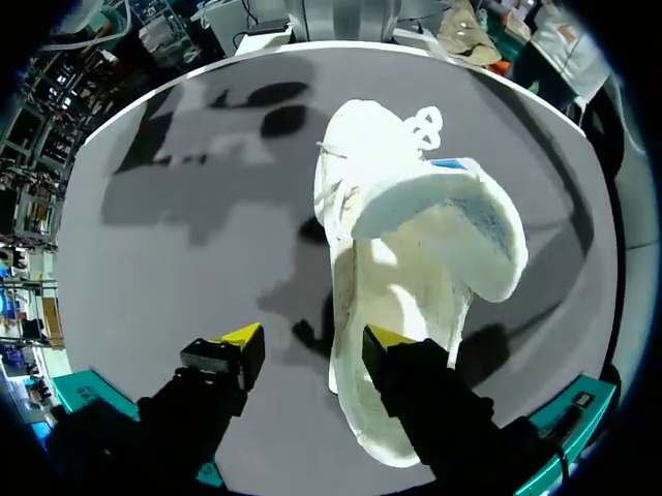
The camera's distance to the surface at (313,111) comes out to 23 centimeters.
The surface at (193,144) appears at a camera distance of 23 centimeters.
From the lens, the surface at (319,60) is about 24 centimeters away.
